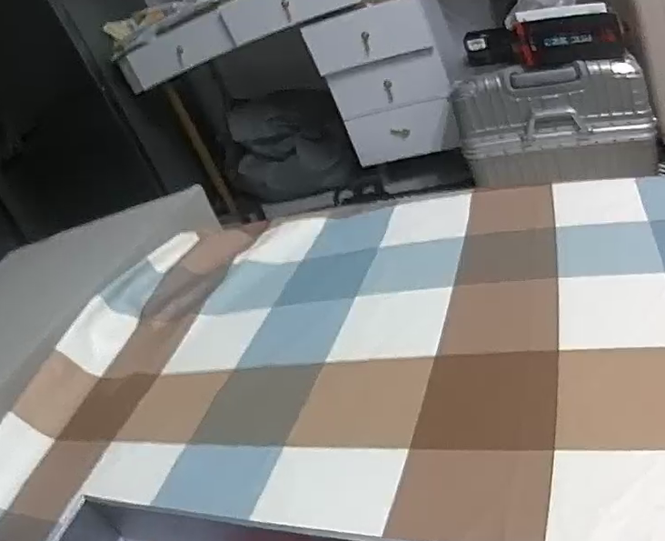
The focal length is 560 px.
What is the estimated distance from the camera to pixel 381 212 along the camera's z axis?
18.07 inches

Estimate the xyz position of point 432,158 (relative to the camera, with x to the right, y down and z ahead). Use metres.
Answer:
(0.298, -0.341, 1.640)

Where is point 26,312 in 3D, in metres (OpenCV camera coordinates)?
(-0.279, 0.027, 0.462)

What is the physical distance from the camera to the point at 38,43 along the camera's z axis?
1.656 metres

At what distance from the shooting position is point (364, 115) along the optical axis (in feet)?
5.267

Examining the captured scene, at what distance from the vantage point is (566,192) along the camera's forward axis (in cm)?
38.7

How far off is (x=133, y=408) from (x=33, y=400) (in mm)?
87

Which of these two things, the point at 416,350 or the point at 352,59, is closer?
the point at 416,350

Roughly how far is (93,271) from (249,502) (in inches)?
12.46

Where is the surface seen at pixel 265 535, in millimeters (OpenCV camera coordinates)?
(-18, 72, 140)

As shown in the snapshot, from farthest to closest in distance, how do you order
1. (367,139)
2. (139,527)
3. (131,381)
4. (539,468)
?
1. (367,139)
2. (131,381)
3. (539,468)
4. (139,527)

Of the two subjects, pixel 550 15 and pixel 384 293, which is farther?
pixel 550 15

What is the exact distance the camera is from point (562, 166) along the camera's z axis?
1.213 m

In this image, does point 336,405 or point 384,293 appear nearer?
point 336,405

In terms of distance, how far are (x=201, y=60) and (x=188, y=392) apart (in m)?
1.500

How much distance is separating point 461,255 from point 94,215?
2007 millimetres

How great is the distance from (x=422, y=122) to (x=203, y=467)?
4.726 ft

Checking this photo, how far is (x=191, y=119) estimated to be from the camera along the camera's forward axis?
1922mm

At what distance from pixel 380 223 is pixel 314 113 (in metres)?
1.501

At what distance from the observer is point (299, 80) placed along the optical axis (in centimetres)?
198.7

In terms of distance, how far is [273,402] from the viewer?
0.293 metres

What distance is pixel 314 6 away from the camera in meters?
1.426

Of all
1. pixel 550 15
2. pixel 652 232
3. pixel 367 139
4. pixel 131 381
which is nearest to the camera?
pixel 652 232
